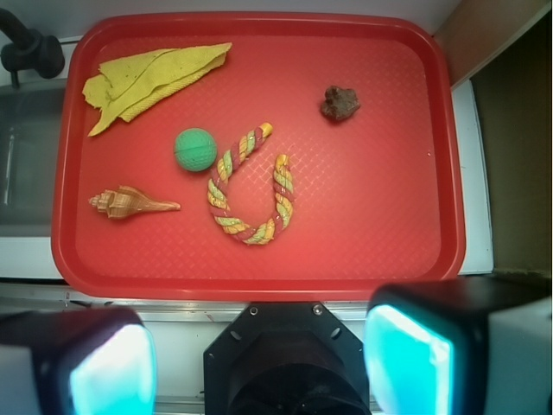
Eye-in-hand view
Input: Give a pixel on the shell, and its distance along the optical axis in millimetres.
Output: (130, 205), 260mm
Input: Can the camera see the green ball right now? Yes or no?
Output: Yes.
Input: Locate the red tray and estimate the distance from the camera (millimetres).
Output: (260, 280), 270mm
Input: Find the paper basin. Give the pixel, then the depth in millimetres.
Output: Not in frame.
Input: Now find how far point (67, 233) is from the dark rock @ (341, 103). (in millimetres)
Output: 293mm.
